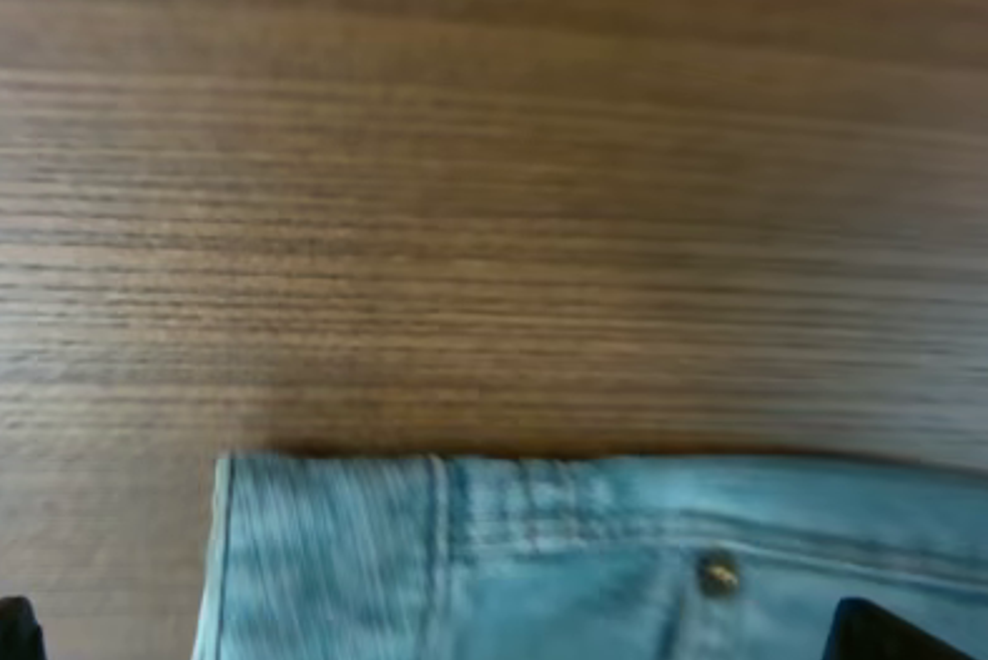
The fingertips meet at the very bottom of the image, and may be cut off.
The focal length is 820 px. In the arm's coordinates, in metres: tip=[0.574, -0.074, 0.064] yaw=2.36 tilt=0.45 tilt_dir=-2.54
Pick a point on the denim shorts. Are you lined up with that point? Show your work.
Denim shorts: at (502, 628)
Going straight down, the gripper lands at: (405, 513)
Error right in the image ~ 0.020 m
Error up in the image ~ -0.024 m
Image right, in the arm's axes = (cos(yaw), sin(yaw)) = (cos(2.36), sin(2.36)) = (-0.710, 0.704)
Image up, in the arm's axes = (-sin(yaw), cos(yaw)) = (-0.704, -0.710)
Move = error right * image right + error up * image up = 0.020 * (-0.710, 0.704) + (-0.024) * (-0.704, -0.710) = (0.003, 0.031) m
Goal = tip + move = (0.574, -0.074) + (0.003, 0.031) = (0.577, -0.043) m
Length of the move = sqrt(0.003**2 + 0.031**2) = 0.031 m
Lined up (within 0.02 m)? 0.031 >= 0.02, so no
